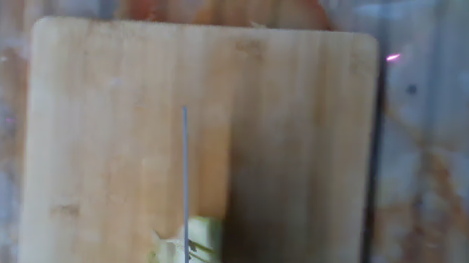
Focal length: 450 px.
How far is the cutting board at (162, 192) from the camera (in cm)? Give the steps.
True size ≈ 23.3 cm
Endpoints: (24, 185), (362, 204)
Size in the image = √((362 - 24)² + (204 - 185)²) = 339 px
Depth = focal length · true size / size in the image = 450 · 23.3 / 339 = 30.9 cm
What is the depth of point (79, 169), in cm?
30.7
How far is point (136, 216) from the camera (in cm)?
31.0
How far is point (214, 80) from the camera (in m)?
0.306
